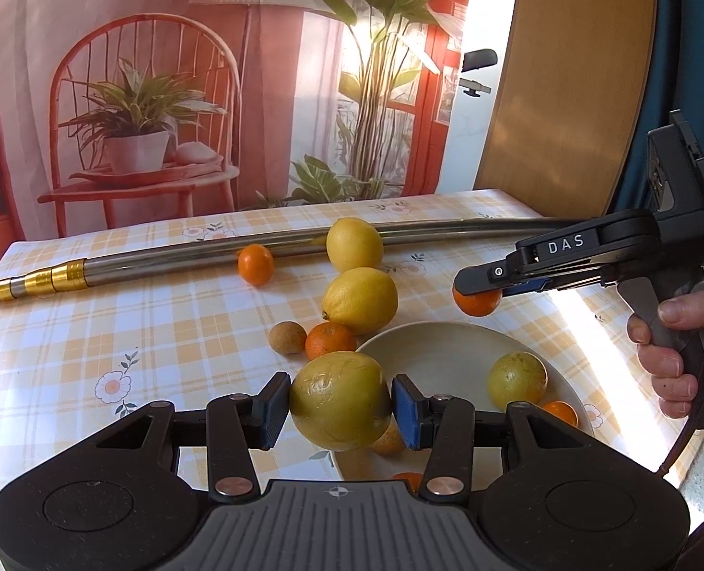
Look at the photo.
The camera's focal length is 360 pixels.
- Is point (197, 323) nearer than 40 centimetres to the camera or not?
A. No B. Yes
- B. Yes
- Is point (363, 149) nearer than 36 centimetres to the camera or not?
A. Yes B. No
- B. No
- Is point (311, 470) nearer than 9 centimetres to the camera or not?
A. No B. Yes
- A. No
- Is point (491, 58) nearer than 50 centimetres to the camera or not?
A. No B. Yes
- A. No
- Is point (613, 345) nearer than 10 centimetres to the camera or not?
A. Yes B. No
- B. No
